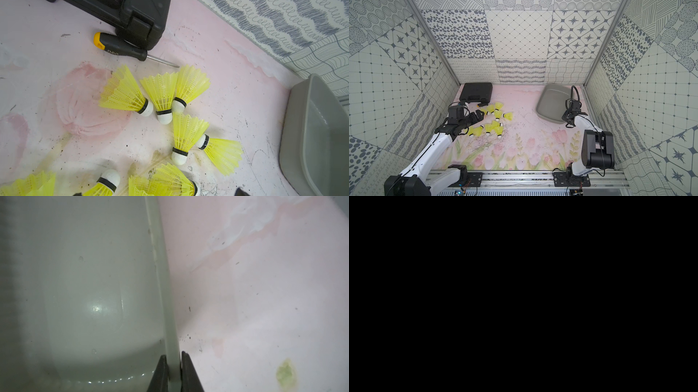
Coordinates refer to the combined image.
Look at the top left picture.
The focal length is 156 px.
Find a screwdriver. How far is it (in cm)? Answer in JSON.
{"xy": [120, 47], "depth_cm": 24.9}
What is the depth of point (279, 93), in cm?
47.6
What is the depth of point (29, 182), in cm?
17.8
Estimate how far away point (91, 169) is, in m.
0.211
